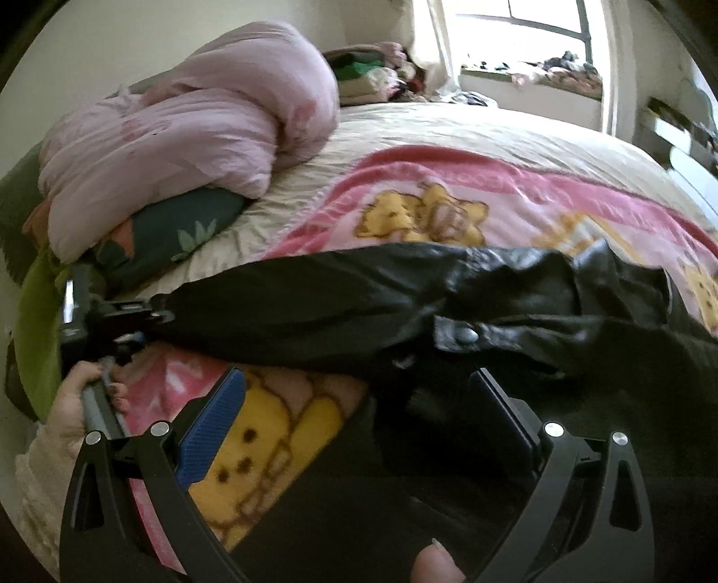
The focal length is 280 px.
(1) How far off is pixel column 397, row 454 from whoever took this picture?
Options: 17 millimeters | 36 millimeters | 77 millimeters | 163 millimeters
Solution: 163 millimeters
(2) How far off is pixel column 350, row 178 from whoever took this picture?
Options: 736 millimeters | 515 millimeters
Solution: 515 millimeters
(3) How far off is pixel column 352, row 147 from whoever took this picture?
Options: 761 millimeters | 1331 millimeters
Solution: 761 millimeters
